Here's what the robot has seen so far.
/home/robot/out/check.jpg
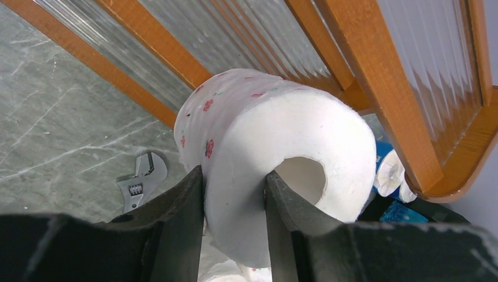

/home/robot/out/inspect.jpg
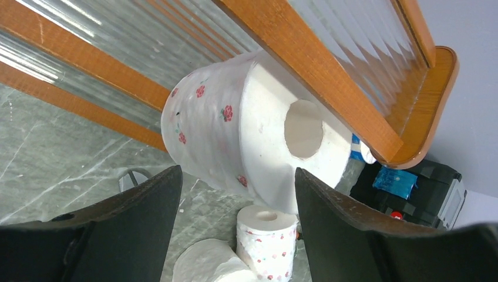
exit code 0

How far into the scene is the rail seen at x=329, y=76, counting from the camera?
I'd estimate 13.4 centimeters.

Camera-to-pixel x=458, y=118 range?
It's roughly 51.1 centimeters from the lens.

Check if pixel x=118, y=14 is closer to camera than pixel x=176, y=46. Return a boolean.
true

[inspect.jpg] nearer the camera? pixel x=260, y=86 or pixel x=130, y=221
Pixel x=130, y=221, it seems.

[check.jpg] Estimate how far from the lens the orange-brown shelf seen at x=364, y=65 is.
It's about 11.8 centimeters away.

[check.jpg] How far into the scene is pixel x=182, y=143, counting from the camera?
About 20.2 centimeters from the camera.

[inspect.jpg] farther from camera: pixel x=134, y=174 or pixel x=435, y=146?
pixel x=435, y=146

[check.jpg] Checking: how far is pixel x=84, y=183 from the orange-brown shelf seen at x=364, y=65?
Just about 36.2 centimeters.

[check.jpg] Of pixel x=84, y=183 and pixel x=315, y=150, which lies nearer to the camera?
I'd say pixel x=315, y=150.

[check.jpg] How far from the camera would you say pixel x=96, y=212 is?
The depth is 35.4 centimeters.

